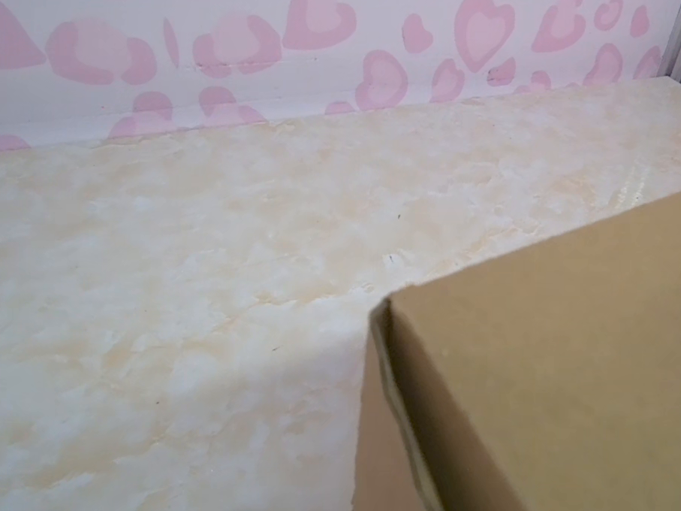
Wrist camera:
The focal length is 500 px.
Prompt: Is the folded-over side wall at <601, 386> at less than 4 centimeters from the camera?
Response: No

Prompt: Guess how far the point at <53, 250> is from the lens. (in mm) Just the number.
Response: 371

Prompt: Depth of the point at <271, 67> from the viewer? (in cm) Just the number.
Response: 51.4

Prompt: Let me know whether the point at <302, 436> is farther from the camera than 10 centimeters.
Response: Yes

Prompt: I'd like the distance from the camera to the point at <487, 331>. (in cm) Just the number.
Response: 7.8

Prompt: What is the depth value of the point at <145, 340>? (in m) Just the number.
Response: 0.308

